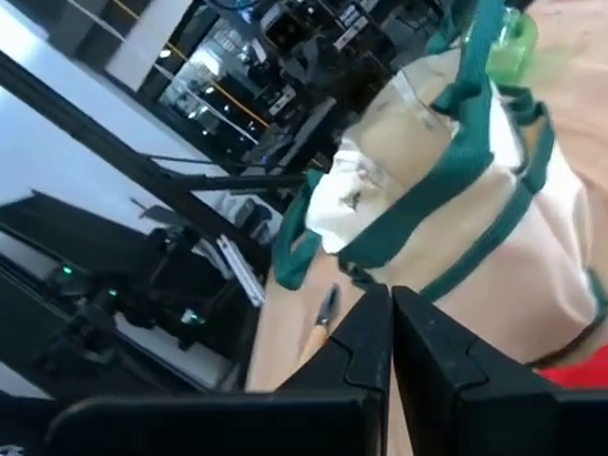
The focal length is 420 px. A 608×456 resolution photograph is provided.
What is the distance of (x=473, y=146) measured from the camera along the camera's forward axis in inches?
6.96

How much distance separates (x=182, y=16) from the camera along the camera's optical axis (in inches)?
157.69

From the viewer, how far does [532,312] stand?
0.664 feet

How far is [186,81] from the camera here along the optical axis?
13.641ft

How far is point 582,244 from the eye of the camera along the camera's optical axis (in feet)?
0.683

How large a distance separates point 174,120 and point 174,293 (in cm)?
364.7

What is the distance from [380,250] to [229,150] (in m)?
4.290

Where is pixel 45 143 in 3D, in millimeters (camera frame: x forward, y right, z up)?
(3376, -1923, 634)

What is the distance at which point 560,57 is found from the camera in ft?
1.420

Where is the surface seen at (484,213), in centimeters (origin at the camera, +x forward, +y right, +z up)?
(18.2, 8.3, 0.7)

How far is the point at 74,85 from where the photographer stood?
12.843 ft

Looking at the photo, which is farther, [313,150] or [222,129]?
[222,129]

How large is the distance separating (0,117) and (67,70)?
2.925ft

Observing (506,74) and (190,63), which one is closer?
(506,74)

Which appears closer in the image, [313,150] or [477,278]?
[477,278]

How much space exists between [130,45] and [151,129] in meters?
0.776

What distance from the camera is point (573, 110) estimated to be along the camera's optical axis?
35.8 centimetres

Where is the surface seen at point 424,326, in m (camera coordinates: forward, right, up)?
(0.076, 0.023, -0.019)

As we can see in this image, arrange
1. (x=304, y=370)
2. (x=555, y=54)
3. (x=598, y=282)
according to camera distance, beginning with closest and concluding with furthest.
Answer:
(x=304, y=370) < (x=598, y=282) < (x=555, y=54)

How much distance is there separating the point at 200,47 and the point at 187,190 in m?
3.790

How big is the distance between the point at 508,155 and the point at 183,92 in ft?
14.337

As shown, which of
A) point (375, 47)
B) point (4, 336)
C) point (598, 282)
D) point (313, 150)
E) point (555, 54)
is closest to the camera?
point (598, 282)

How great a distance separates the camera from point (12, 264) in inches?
108.79
